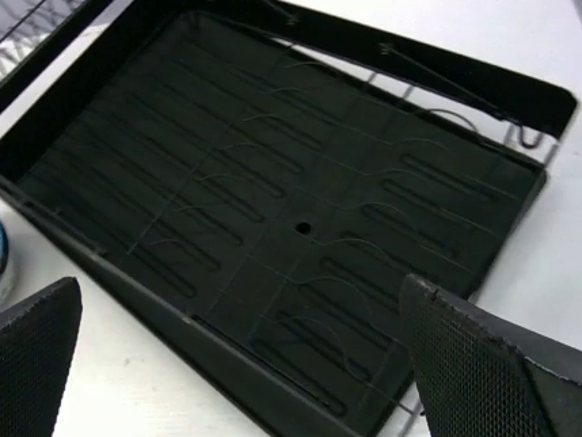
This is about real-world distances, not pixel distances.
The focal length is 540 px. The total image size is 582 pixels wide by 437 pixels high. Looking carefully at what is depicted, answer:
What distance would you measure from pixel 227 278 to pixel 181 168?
0.121 meters

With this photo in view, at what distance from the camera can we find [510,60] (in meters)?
0.558

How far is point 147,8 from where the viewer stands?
538mm

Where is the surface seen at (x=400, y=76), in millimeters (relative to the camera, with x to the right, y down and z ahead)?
(96, -125, 479)

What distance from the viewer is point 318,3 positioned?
24.86 inches

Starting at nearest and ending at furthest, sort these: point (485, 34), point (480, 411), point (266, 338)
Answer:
point (480, 411), point (266, 338), point (485, 34)

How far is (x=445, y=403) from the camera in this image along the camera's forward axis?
12.2 cm

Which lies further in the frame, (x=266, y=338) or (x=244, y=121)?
(x=244, y=121)

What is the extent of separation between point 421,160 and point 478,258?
98mm

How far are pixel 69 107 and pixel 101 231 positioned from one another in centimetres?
13.3

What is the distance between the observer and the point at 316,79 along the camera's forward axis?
527 millimetres

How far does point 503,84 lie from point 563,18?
0.723 ft

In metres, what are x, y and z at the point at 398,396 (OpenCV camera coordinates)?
(0.077, 0.130, 0.397)

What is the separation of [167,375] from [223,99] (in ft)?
0.876

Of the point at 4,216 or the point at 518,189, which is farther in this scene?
the point at 4,216

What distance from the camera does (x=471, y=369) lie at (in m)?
0.109

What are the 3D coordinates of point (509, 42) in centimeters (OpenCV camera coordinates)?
(22.5, -18.2, 56.8)

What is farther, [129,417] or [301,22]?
[301,22]

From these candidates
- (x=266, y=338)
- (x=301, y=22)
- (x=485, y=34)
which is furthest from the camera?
(x=485, y=34)

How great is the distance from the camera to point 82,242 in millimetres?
392

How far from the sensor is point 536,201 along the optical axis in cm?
48.3

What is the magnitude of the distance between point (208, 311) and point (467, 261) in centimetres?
21.1

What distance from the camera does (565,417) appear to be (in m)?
0.078
